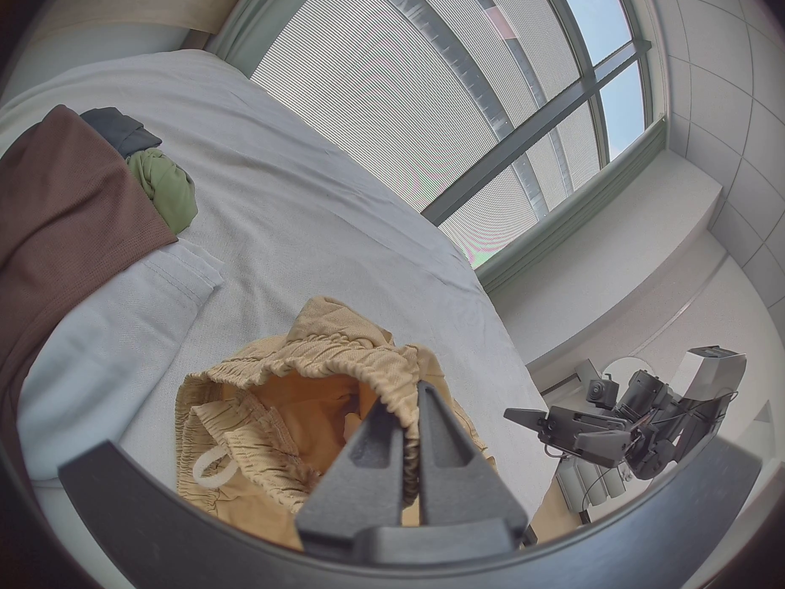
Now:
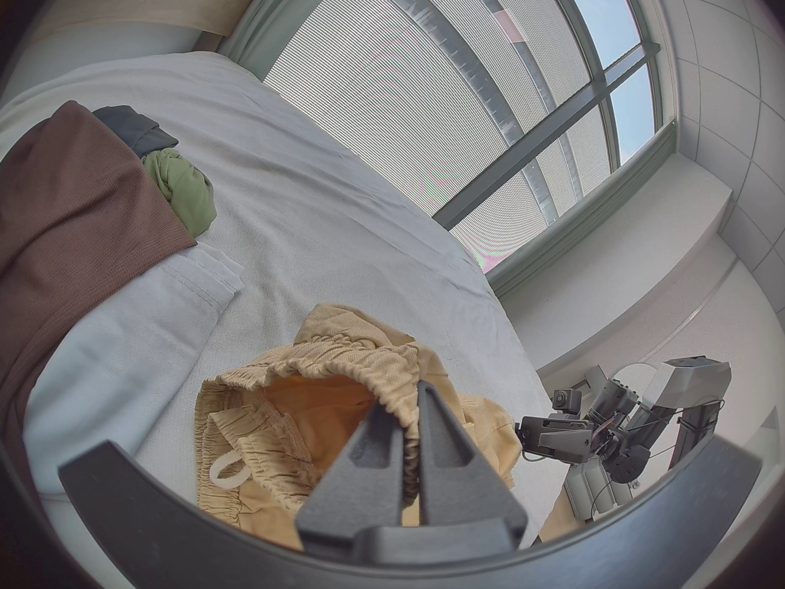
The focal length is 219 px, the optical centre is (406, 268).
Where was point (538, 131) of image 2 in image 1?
[528, 126]
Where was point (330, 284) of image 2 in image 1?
[310, 278]
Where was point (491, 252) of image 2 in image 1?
[480, 247]
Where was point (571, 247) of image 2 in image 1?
[560, 242]
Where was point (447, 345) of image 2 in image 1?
[430, 339]
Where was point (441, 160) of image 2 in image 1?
[429, 156]
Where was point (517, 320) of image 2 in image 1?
[506, 314]
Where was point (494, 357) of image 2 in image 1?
[480, 351]
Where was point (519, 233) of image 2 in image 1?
[508, 229]
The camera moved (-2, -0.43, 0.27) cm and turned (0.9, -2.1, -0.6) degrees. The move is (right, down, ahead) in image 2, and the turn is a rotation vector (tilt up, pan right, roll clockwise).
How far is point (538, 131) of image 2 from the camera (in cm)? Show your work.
Same point in image 1: (528, 126)
Lens distortion: too large to triangulate
Depth by eye ≈ 118.3 cm
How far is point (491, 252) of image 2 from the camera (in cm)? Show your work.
Same point in image 1: (480, 247)
Lens distortion: small
Corrected for the turn = (480, 247) rotated by (-0.9, 2.1, 0.6) degrees = (489, 251)
Disparity in x = 489 - 491 = -2 px, too small to triangulate
Depth by eye ≈ 179.5 cm
